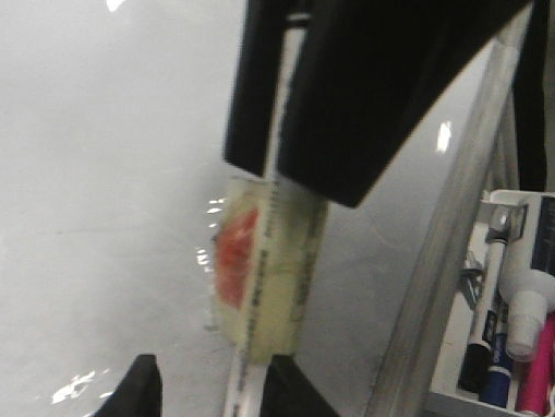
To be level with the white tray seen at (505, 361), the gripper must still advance 215 mm.
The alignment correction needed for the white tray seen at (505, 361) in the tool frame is 202 mm to the right and 134 mm down.
